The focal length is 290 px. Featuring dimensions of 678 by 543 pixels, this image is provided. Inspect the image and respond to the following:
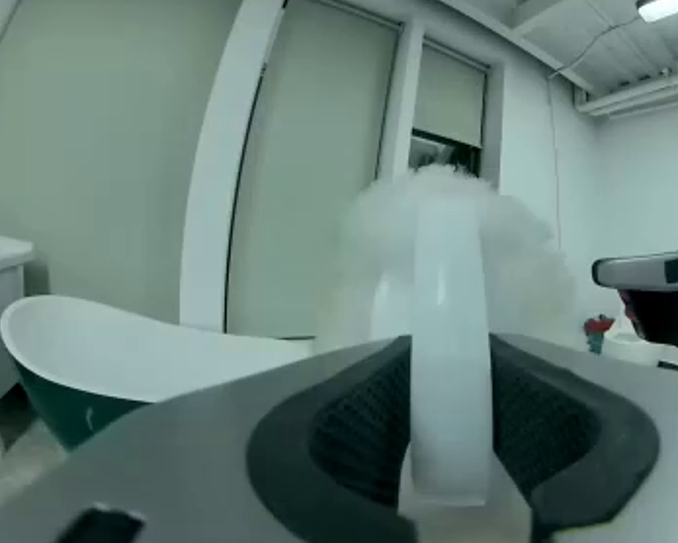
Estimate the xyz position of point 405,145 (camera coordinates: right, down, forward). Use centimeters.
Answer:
(36.0, -72.6, 157.9)

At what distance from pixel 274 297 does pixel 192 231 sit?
1.867 ft

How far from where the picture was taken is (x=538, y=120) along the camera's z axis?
1818mm

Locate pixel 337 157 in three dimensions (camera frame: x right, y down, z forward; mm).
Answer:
(-35, -662, 1685)

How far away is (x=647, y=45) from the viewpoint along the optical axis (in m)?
1.044

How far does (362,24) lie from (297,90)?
667 mm

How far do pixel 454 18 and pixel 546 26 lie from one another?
2.665ft

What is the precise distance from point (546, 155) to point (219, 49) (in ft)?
8.203

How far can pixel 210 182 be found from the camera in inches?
55.14

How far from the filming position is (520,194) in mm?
1883

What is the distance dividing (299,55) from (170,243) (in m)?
1.254

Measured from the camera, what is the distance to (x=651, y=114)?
1.480 m

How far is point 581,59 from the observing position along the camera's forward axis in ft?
4.949

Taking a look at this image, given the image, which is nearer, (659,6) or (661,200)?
(659,6)

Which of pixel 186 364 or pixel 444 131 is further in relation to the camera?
pixel 444 131

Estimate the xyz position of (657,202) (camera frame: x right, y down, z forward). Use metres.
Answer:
(2.812, -0.456, 1.604)

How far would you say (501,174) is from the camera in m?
1.807

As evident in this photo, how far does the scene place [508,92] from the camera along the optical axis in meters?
1.700

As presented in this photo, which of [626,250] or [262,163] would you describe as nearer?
[262,163]

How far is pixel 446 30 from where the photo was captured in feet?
4.855

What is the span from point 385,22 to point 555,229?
2175mm

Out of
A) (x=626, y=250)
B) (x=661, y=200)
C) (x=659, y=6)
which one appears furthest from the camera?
(x=626, y=250)

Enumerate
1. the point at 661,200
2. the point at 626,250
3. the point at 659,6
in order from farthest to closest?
the point at 626,250 → the point at 661,200 → the point at 659,6
